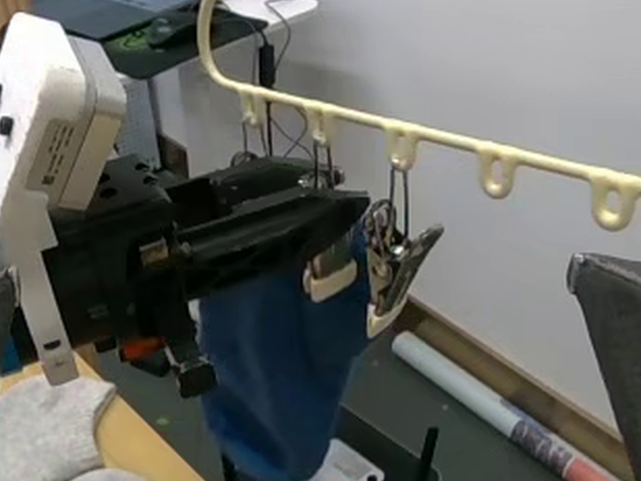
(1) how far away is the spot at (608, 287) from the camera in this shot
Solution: I'd say 0.103m.
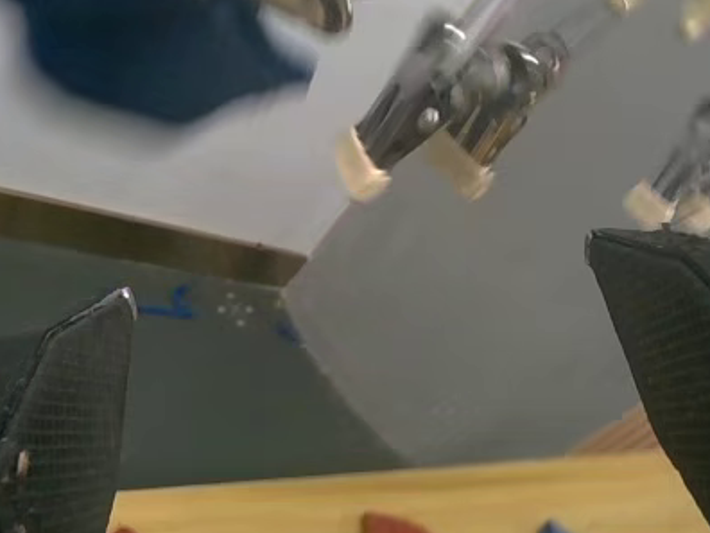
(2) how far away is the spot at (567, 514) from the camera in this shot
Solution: I'd say 0.451m.
